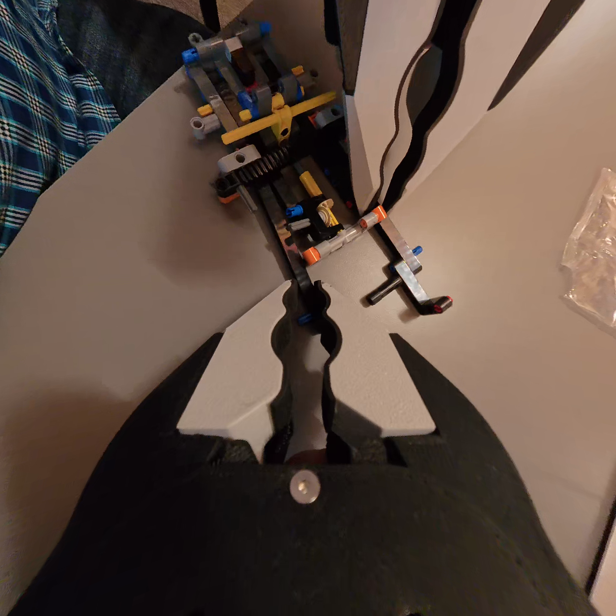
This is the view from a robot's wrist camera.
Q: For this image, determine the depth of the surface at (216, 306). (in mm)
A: The surface at (216, 306) sits about 149 mm away.
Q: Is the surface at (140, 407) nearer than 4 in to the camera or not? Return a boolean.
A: True
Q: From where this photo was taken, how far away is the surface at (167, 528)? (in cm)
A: Approximately 4 cm.
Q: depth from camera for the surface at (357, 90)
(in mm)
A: It's roughly 106 mm from the lens.
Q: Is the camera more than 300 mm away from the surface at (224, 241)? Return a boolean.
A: False
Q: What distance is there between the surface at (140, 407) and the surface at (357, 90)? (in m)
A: Close to 0.14 m.
